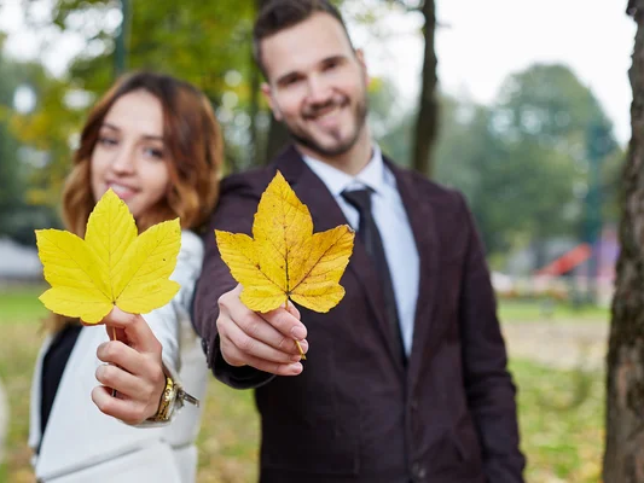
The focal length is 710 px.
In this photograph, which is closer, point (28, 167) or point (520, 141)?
point (28, 167)

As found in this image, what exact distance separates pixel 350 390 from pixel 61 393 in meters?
0.69

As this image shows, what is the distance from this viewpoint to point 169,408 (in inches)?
45.9

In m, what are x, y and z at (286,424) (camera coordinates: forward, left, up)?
(1.86, 0.09, -0.48)

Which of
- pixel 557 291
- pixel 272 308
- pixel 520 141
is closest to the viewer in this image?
pixel 272 308

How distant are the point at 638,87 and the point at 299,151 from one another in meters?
1.01

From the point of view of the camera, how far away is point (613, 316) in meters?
2.21

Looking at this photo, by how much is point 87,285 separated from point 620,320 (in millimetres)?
1728

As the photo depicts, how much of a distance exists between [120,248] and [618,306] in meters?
1.71

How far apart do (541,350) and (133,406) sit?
45.0ft

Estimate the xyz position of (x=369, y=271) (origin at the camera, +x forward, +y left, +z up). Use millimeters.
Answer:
(1828, -121, -76)

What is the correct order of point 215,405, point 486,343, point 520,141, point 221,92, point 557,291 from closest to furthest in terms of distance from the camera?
point 486,343
point 215,405
point 221,92
point 557,291
point 520,141

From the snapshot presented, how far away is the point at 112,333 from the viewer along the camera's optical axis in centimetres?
102

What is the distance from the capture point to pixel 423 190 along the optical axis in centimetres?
220

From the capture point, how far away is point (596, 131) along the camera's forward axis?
24.5 meters

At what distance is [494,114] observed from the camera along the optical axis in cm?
4998

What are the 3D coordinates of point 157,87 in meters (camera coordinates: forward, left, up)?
(2.05, 0.47, 0.44)

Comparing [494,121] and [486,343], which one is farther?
[494,121]

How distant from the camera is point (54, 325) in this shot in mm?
2146

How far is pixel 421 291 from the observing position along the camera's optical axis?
1920 mm

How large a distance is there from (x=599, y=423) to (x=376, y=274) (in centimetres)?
666

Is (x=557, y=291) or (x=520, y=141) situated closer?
(x=557, y=291)

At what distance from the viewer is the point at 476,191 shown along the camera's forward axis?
47.7m
